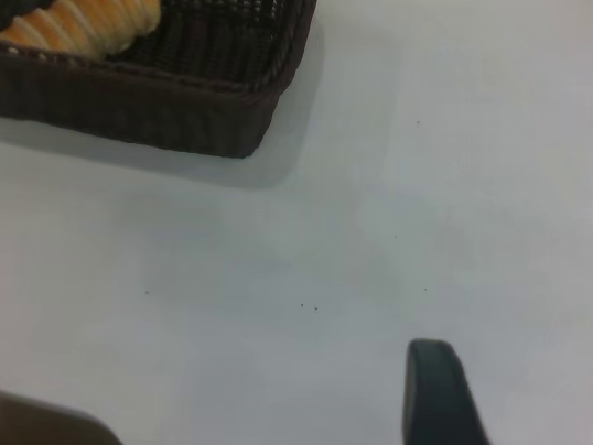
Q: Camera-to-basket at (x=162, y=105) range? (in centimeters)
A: The depth is 45.5 cm.
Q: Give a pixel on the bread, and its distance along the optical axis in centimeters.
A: (x=85, y=12), 51.4 cm
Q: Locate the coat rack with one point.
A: I'd need a view that shows the coat rack, and this one doesn't.
